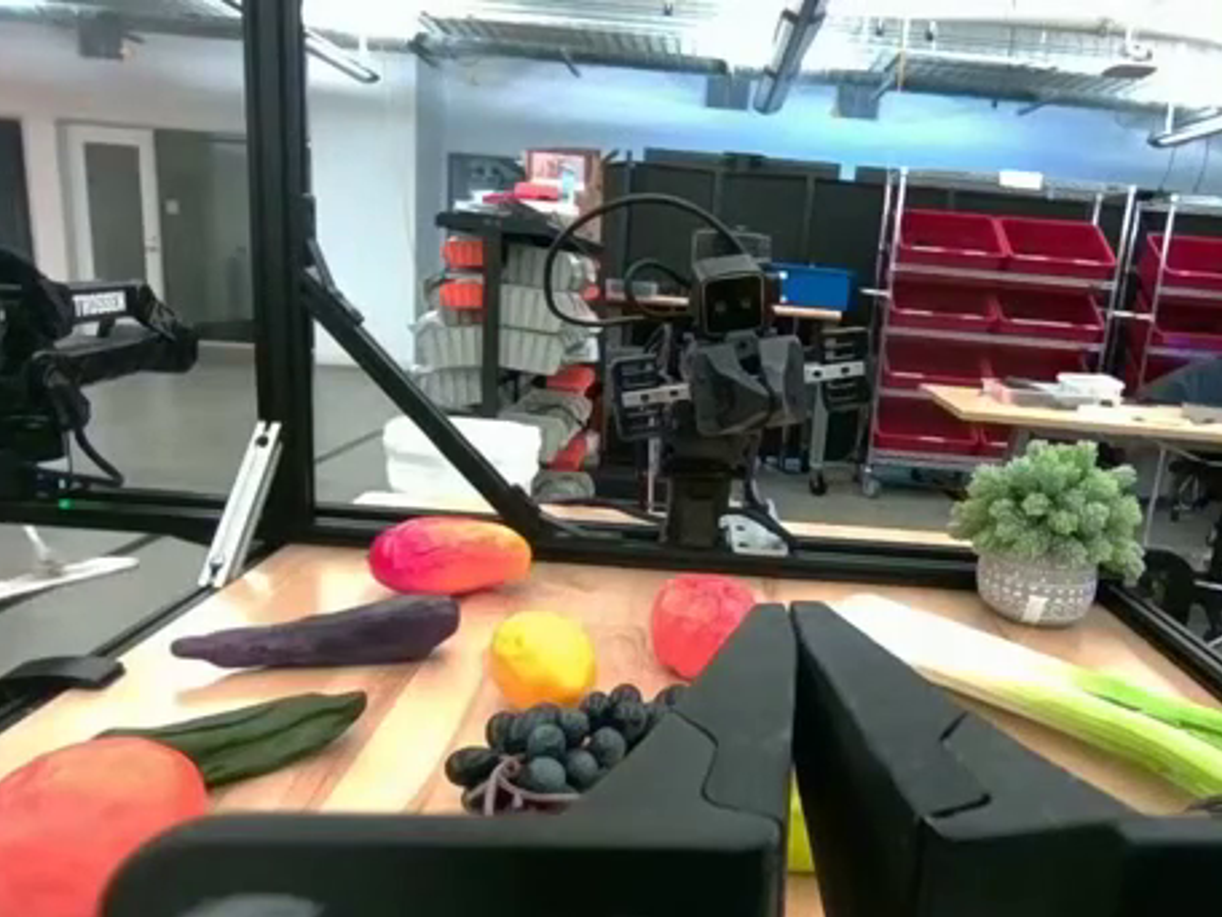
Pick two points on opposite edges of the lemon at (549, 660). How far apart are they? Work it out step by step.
Actual span ≈ 5.7 cm
Endpoints: (491, 660), (593, 660)
Apparent span = 593 - 491 = 102 px
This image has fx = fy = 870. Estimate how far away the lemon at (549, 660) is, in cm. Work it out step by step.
Depth = focal length · actual span / apparent span = 870 · 5.7 / 102 = 48.6 cm
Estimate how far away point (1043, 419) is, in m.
2.457
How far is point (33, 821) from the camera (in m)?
0.294
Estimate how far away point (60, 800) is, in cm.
29.9
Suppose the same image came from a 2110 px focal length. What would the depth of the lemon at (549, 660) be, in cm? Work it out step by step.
Depth = focal length · actual span / apparent span = 2110 · 5.7 / 102 = 117.9 cm
